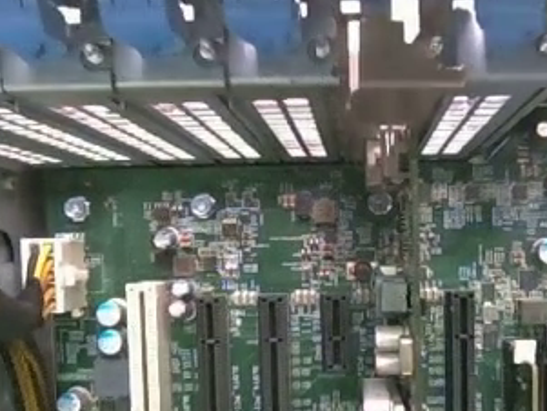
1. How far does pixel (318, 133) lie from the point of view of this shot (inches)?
The camera is 7.4 in from pixel (318, 133).
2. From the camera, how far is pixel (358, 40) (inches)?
It's 5.1 in away.
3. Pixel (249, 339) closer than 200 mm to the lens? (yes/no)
no
